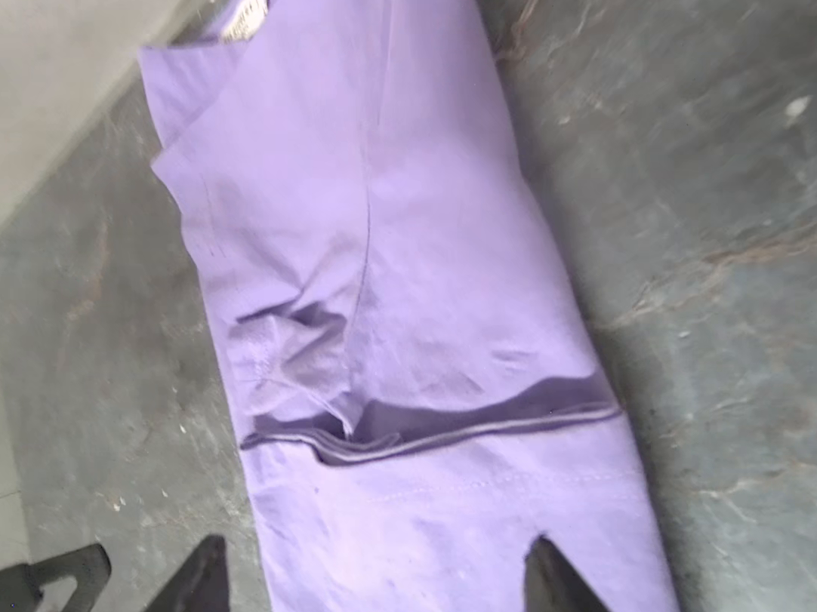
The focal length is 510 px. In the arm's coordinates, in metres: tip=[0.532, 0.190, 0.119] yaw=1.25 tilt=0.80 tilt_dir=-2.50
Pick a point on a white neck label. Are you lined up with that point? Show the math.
White neck label: at (245, 17)
Spot straight below the gripper: (550, 427)
Error right in the picture ≈ -0.159 m
Error up in the picture ≈ 0.165 m
Picture right, in the arm's axes = (cos(yaw), sin(yaw)) = (cos(1.25), sin(1.25)) = (0.315, 0.949)
Picture up, in the arm's axes = (-sin(yaw), cos(yaw)) = (-0.949, 0.315)
Move = error right × picture right + error up × picture up = -0.159 × (0.315, 0.949) + 0.165 × (-0.949, 0.315) = (-0.207, -0.099) m
Goal = tip + move = (0.532, 0.190) + (-0.207, -0.099) = (0.325, 0.091) m
Length of the move = √((-0.207)² + (-0.099)²) = 0.229 m
Lined up (within 0.02 m)? 0.229 ≥ 0.02, so no
